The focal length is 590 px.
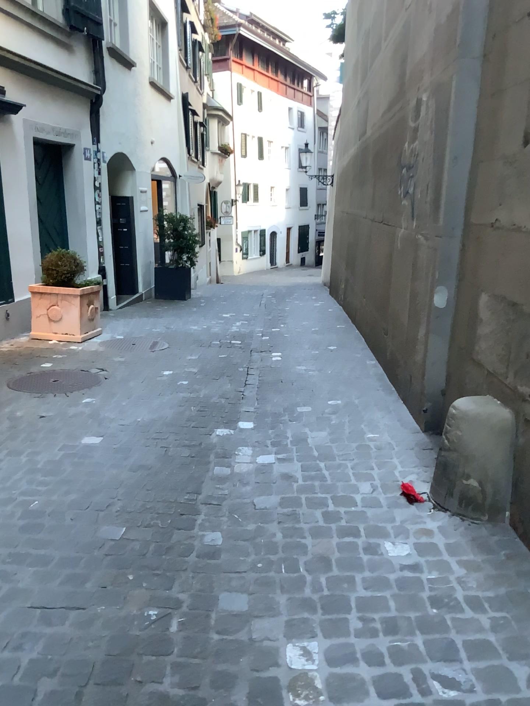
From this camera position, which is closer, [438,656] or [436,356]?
[438,656]

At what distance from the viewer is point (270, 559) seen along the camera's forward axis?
2180 mm

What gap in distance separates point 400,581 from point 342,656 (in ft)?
1.41

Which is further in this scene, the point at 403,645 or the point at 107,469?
the point at 107,469

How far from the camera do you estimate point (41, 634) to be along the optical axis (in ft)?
5.73

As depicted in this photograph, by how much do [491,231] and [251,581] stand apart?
1902 millimetres

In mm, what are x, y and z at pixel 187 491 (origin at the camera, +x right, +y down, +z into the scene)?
(-353, 677, 2719)

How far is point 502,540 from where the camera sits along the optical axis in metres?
2.31

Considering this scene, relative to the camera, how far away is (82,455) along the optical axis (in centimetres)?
308

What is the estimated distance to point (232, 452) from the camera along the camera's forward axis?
3213 mm

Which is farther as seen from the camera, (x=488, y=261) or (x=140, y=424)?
(x=140, y=424)

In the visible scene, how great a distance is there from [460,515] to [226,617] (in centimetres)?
115

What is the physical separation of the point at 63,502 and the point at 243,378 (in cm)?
235

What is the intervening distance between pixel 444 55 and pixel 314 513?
98.1 inches

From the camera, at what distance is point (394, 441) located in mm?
3334

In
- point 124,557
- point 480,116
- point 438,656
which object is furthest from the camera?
point 480,116

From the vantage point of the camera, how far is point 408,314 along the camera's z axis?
4.01m

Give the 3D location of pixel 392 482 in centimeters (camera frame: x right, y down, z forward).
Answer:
(61, 66, 280)

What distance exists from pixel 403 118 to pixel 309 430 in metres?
2.44

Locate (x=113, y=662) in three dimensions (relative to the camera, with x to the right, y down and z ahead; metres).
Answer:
(-0.42, 0.89, 1.65)

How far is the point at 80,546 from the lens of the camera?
2217 mm

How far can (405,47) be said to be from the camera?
14.1ft

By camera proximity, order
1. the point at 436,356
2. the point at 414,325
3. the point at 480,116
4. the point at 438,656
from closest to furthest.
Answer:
the point at 438,656 → the point at 480,116 → the point at 436,356 → the point at 414,325
